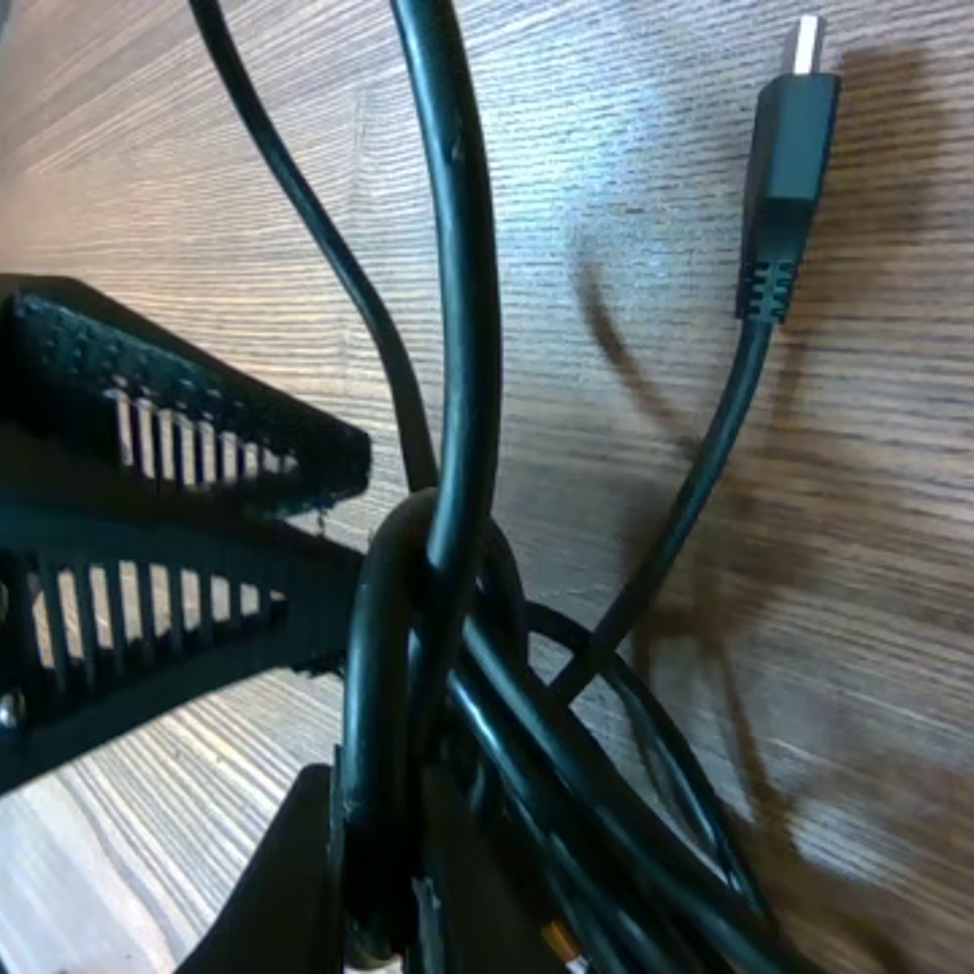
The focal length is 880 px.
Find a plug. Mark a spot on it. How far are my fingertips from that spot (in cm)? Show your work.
Where the fingertips would meet: at (379, 807), depth ≈ 9.5 cm
Plug: at (802, 96), depth ≈ 14.7 cm
Forward = object depth − fingertip depth = 14.7 − 9.5 = 5.2 cm
Right of the fingertips ≈ 7.1 cm
Down from the fingertips ≈ -10.0 cm
Distance = √(forward² + right² + down²) = √(5.2² + 7.1² + (-10.0)²) = 13.3 cm
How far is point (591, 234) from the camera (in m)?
0.202
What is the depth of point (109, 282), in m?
0.409
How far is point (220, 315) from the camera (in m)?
0.334
